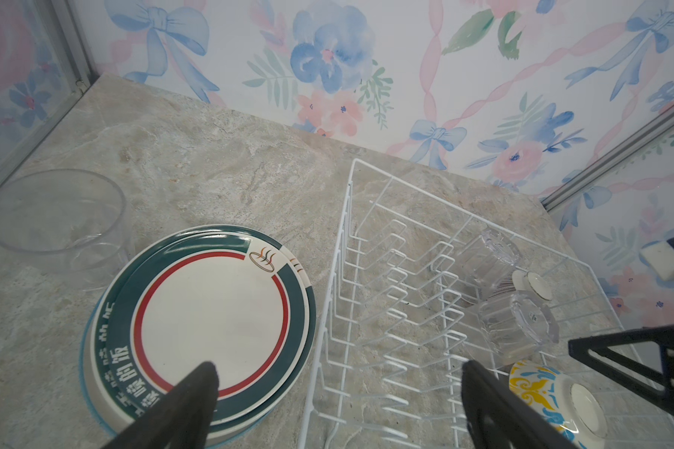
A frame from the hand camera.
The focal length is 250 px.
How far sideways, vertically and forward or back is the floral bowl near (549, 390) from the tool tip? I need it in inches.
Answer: 10.6 inches right, 8.8 inches down and 5.3 inches forward, relative to the hand.
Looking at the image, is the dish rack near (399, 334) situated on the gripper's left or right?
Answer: I'm going with right.
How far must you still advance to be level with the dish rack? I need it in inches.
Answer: Something like 7.8 inches.
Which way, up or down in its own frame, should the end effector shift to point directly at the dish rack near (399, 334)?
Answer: For pointing at the dish rack near (399, 334), the required vertical shift in the gripper's frame is down.
